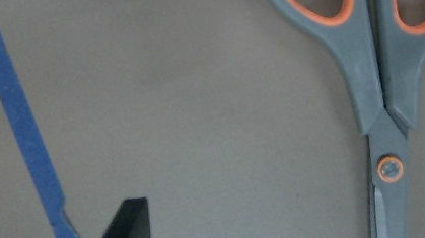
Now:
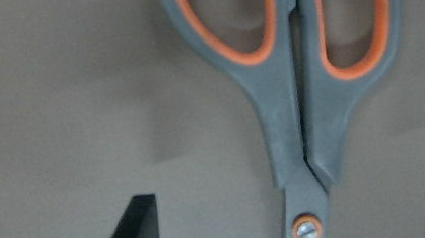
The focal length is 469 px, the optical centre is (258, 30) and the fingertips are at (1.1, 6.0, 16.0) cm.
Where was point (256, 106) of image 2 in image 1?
[339, 62]
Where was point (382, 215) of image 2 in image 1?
out of view
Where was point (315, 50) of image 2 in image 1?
[389, 10]
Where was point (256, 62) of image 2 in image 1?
[338, 24]
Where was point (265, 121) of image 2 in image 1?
[348, 74]
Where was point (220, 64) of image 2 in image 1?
[308, 27]
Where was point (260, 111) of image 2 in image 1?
[343, 66]
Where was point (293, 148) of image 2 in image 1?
[373, 97]
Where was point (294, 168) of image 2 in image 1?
[376, 114]
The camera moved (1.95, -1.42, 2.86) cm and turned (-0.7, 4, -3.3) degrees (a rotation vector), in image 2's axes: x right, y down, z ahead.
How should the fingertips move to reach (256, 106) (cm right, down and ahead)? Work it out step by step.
Same point in image 1: (339, 62)
Lens distortion: small
Without the rotation = (339, 62) rotated by (0.7, -4, 3.3) degrees = (304, 60)
Shift in x = 304 - 256 = 48 px
Pixels from centre = 304 - 258 = 46 px
Depth = (focal length * move right - pixels from centre * move ahead) / shift = (469 * 1.95 - 46 * 2.86) / 48 = (914.55 - 131.56) / 48 = 782.99 / 48 = 16.3 cm
Right of the camera = (x - centre x) * depth / focal length = (256 - 258) * 16.3 / 469 = -0.1 cm
Down from the camera = (y - centre y) * depth / focal length = (106 - 30) * 16.3 / 469 = 2.6 cm
From the fingertips = (right, down, depth) - fingertips = (-0.1, 2.6, 16.3) - (1.1, 6.0, 16.0) = (-1.2, -3.4, 0.3) cm
Between the fingers? no
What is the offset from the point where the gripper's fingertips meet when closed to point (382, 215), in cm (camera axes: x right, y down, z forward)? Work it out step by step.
Same point in image 1: out of view, so can't triangulate
Depth: about 17.6 cm
Right of the camera = (x - centre x) * depth / focal length = (382 - 258) * 17.6 / 469 = 4.7 cm
Down from the camera = (y - centre y) * depth / focal length = (215 - 30) * 17.6 / 469 = 6.9 cm
From the fingertips = (right, down, depth) - fingertips = (4.7, 6.9, 17.6) - (1.1, 6.0, 16.0) = (3.6, 0.9, 1.6) cm
Between the fingers? no
